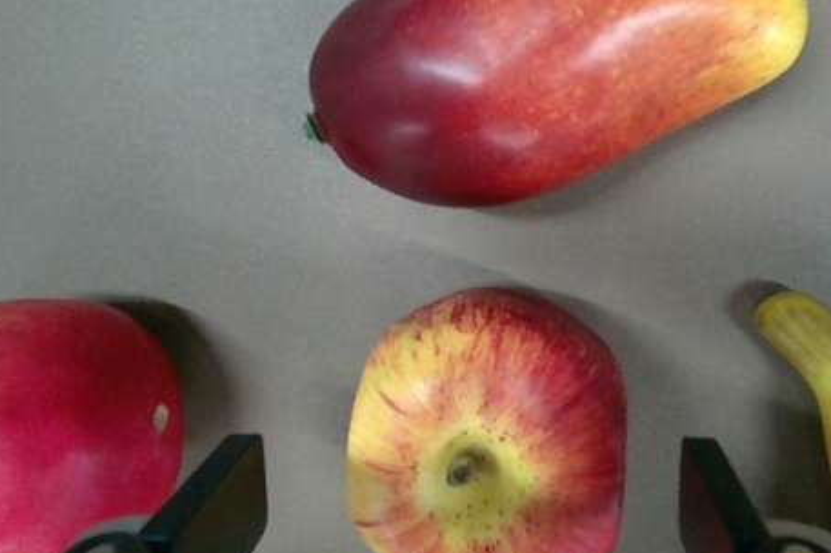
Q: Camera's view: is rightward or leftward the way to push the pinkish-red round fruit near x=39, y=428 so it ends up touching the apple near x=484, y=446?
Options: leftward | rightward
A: rightward
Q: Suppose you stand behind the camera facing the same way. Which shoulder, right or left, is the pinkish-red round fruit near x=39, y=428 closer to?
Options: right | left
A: left
